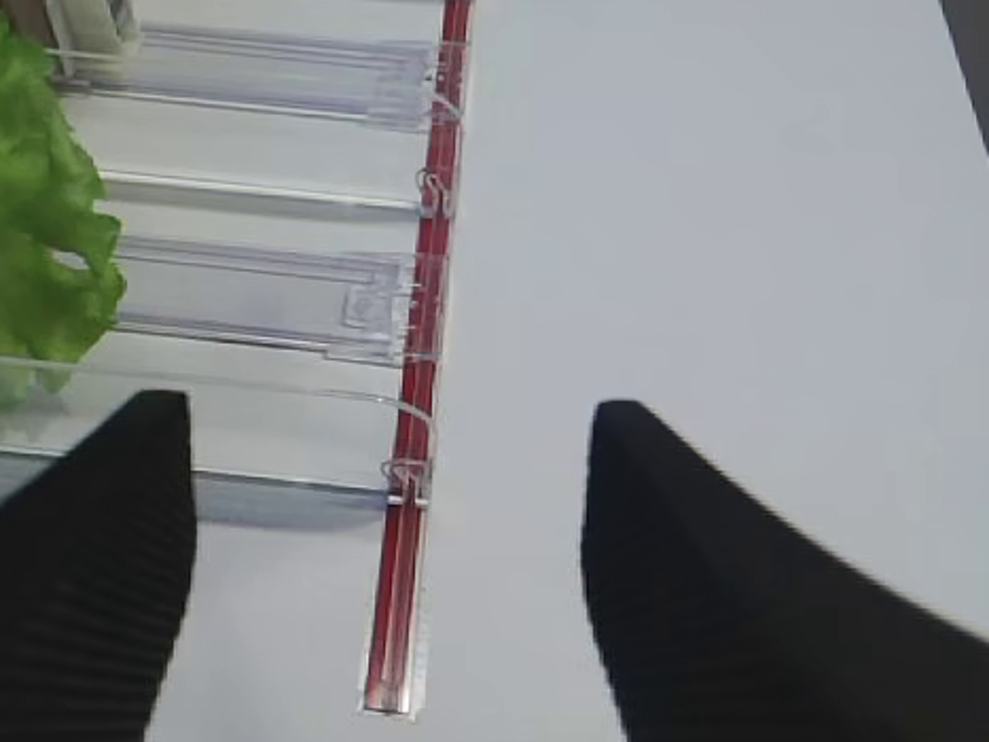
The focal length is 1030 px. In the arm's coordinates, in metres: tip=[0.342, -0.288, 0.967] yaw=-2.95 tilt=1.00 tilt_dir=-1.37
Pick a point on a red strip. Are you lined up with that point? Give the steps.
Red strip: pixel (405, 526)
Where the gripper would land if lowered straight down: (406, 729)
Error right in the picture ≈ 0.000 m
Error up in the picture ≈ 0.052 m
Picture right, in the arm's axes = (cos(yaw), sin(yaw)) = (cos(-2.95), sin(-2.95)) = (-0.982, -0.190)
Picture up, in the arm's axes = (-sin(yaw), cos(yaw)) = (0.190, -0.982)
Move = error right × picture right + error up × picture up = 0.000 × (-0.982, -0.190) + 0.052 × (0.190, -0.982) = (0.010, -0.051) m
New position = tip + move = (0.342, -0.288) + (0.010, -0.051) = (0.352, -0.339) m
Length of the move = √(0.010² + (-0.051)²) = 0.052 m
Lined up (within 0.02 m)? 0.052 ≥ 0.02, so no
